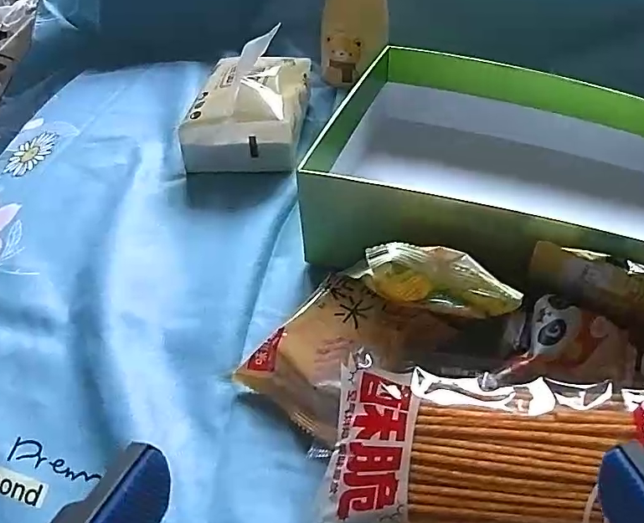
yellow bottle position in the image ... (355, 15)
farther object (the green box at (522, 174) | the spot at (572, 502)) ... the green box at (522, 174)
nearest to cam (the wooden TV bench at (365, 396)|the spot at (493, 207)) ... no wooden TV bench visible
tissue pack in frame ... 1
